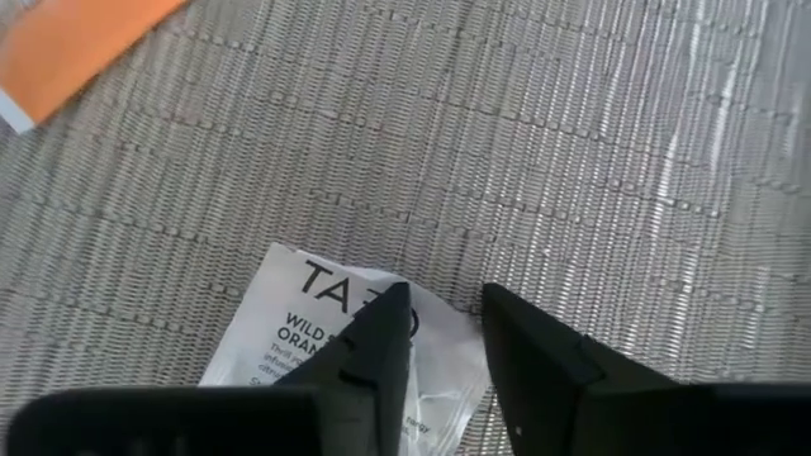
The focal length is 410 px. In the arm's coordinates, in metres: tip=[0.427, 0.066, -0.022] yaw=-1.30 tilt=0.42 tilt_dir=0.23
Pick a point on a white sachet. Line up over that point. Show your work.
White sachet: at (297, 329)
Spot straight below the gripper: (454, 299)
Gap right in the picture ~ -0.039 m
Gap up in the picture ~ -0.007 m
Picture right, in the arm's axes = (cos(yaw), sin(yaw)) = (cos(-1.30), sin(-1.30)) = (0.267, -0.964)
Picture up, in the arm's axes = (-sin(yaw), cos(yaw)) = (0.964, 0.267)
Move = gap right * picture right + gap up * picture up = -0.039 * (0.267, -0.964) + (-0.007) * (0.964, 0.267) = (-0.017, 0.036) m
Goal = tip + move = (0.427, 0.066) + (-0.017, 0.036) = (0.410, 0.102) m
Distance to move = sqrt((-0.017)**2 + 0.036**2) = 0.040 m
Lined up already (within 0.02 m)? 0.040 >= 0.02, so no
